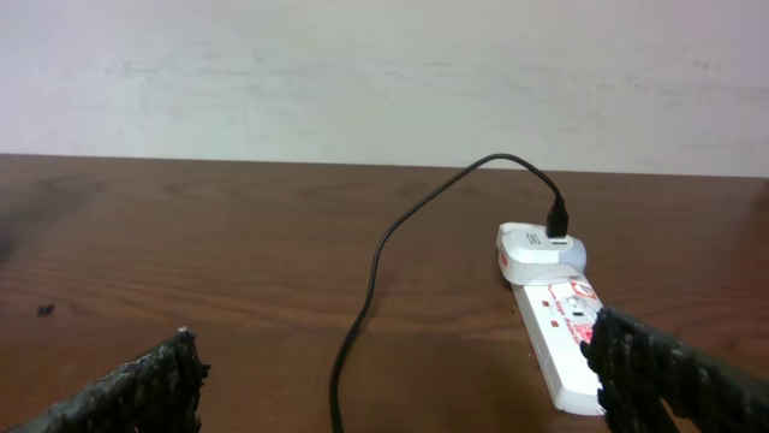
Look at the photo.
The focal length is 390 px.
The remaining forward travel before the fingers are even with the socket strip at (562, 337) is 15 cm.
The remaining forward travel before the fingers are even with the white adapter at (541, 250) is 21 cm.
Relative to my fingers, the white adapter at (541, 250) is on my right.
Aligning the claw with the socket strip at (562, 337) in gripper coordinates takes 13 cm right and 13 cm down.
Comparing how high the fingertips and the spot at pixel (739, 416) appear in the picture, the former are higher.
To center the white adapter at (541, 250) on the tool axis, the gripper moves 13 cm right and 9 cm down.
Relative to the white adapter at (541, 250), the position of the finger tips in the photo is lower.
